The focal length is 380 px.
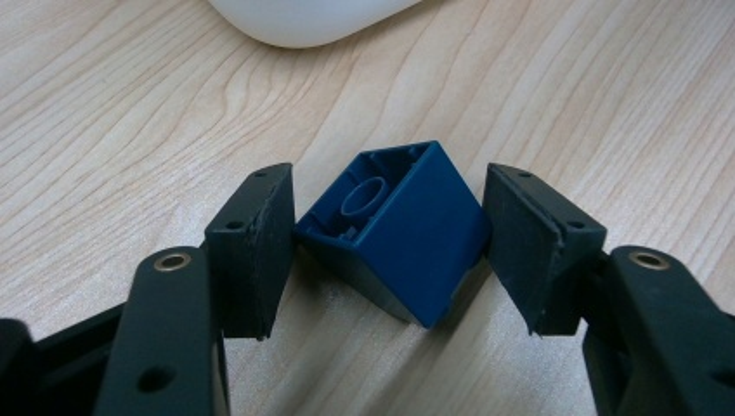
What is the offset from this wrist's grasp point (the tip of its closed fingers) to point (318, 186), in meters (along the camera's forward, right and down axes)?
(0.001, -0.025, -0.013)

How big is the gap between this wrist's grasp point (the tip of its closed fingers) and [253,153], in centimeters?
5.2

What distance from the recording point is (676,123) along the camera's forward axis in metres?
0.125

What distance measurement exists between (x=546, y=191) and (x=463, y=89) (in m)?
0.064

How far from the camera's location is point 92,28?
142mm

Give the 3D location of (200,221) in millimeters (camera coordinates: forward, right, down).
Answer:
(108, -48, 4)

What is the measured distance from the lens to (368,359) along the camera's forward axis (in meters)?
0.092

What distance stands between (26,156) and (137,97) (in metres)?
0.037

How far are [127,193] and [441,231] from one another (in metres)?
0.093

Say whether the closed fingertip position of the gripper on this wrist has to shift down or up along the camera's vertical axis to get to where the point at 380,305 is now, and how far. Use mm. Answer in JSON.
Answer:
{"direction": "down", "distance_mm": 18}

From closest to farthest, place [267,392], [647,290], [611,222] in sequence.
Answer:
1. [647,290]
2. [267,392]
3. [611,222]

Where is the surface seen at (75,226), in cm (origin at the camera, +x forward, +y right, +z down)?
(10.6, -8.3, 0.5)

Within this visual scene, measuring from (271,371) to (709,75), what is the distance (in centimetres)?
17.8

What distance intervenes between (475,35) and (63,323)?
16.0 cm

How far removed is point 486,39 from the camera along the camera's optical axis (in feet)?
0.466

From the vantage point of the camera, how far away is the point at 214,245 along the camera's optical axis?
0.066 metres

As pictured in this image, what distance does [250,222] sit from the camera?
6.8cm

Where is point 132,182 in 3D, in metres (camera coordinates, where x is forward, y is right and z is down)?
(0.113, -0.071, -0.007)

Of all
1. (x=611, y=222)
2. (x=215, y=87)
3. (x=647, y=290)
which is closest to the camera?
(x=647, y=290)

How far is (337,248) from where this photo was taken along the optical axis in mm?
80

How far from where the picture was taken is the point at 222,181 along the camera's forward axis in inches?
4.48

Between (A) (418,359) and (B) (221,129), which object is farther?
(B) (221,129)

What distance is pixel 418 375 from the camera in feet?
0.299

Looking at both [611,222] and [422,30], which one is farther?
[422,30]

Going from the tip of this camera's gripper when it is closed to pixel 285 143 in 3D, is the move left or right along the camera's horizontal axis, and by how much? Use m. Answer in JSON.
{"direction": "left", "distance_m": 0.036}

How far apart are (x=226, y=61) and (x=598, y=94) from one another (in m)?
0.133

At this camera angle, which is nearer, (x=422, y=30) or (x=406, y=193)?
(x=406, y=193)
